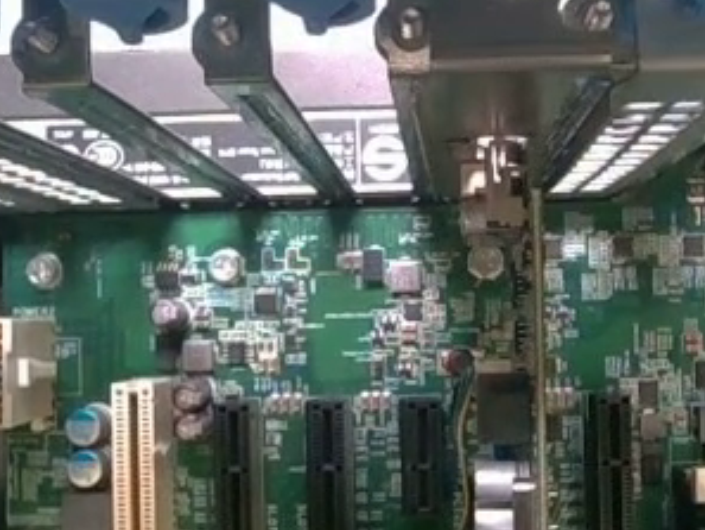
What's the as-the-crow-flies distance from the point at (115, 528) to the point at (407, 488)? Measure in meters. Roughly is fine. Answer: 0.06 meters.
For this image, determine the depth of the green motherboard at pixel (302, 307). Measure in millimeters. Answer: 213 millimeters.
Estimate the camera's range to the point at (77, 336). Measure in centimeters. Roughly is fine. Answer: 22 centimeters.
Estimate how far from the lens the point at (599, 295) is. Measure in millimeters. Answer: 207 millimeters.
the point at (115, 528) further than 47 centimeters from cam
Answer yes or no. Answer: No.
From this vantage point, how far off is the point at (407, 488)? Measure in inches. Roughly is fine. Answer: 8 inches.
